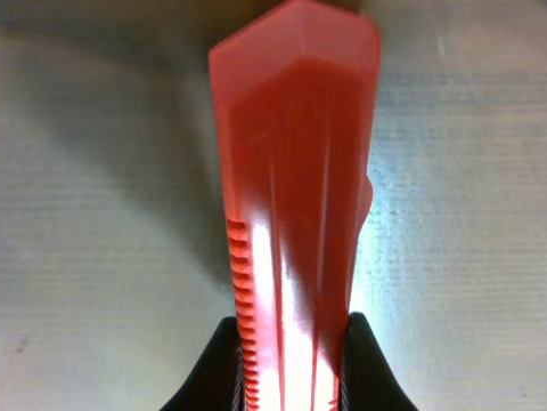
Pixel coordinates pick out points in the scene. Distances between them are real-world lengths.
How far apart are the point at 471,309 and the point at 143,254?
0.327 ft

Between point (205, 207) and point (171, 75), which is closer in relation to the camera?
point (171, 75)

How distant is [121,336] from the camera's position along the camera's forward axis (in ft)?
0.395

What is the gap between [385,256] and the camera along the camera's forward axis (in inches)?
3.79

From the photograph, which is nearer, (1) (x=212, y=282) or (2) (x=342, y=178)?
(2) (x=342, y=178)

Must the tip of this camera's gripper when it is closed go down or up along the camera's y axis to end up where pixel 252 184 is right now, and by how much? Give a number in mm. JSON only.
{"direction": "up", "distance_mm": 38}

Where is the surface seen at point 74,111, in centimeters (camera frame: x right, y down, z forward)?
(-3.6, -1.7, 6.7)

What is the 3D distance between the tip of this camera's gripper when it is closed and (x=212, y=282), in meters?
0.023

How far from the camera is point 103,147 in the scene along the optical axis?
0.239ft

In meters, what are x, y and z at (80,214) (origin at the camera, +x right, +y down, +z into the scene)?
(-0.044, 0.002, 0.084)

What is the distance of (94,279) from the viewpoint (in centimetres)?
10.0

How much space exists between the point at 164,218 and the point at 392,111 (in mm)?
54

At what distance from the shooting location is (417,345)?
12.9cm

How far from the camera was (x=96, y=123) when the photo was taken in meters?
0.069

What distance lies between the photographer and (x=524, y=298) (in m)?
0.111

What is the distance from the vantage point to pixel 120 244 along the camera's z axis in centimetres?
9.1

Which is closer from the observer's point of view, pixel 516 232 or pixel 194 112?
pixel 194 112

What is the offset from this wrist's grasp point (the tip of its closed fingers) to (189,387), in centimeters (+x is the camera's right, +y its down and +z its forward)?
(-1.5, -0.4, -3.4)

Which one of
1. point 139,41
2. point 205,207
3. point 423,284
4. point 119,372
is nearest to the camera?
point 139,41

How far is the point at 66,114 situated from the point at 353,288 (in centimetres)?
8.2

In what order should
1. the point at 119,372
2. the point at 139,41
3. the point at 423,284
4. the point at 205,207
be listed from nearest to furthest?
the point at 139,41
the point at 205,207
the point at 423,284
the point at 119,372

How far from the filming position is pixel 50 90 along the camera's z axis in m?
0.065

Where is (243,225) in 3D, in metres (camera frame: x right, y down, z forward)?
(-0.006, 0.004, 0.070)

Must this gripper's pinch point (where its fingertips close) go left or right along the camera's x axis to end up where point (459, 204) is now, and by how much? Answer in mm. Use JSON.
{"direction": "right", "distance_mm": 42}

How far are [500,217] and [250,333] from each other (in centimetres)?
6.5

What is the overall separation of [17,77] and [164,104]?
2.4 centimetres

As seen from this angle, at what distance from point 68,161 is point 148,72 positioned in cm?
2.7
